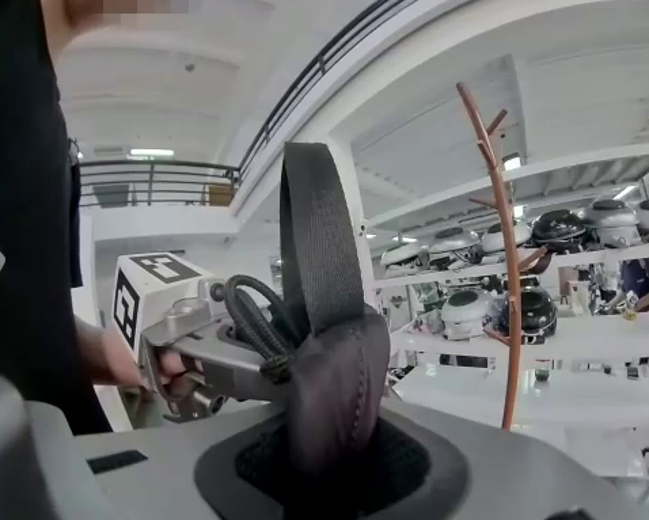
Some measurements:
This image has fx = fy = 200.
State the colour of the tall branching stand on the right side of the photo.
The tall branching stand is reddish-brown.
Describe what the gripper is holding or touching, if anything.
The gripper appears to be holding a dark strap.
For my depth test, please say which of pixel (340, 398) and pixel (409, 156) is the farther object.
pixel (409, 156)
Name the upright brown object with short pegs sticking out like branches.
A wooden coat rack.
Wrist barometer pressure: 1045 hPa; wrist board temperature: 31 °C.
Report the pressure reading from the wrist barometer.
1045 hPa
